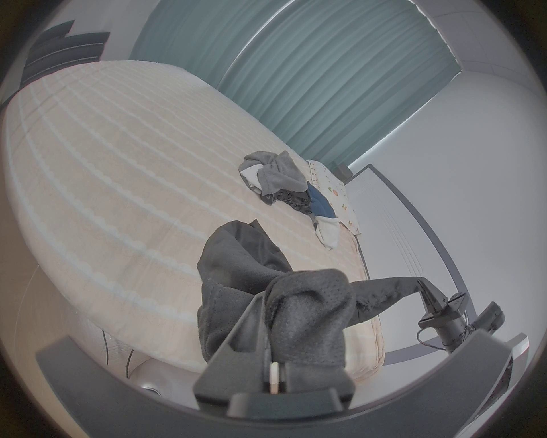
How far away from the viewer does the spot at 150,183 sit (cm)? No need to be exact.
Looks like 25 cm.
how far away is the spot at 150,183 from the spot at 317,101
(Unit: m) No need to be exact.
~1.62 m
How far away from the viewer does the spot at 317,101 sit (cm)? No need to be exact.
The spot at 317,101 sits about 121 cm away.
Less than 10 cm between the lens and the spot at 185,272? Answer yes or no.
no
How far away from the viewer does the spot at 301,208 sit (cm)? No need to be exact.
About 62 cm.
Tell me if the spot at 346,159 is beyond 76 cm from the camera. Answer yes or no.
yes
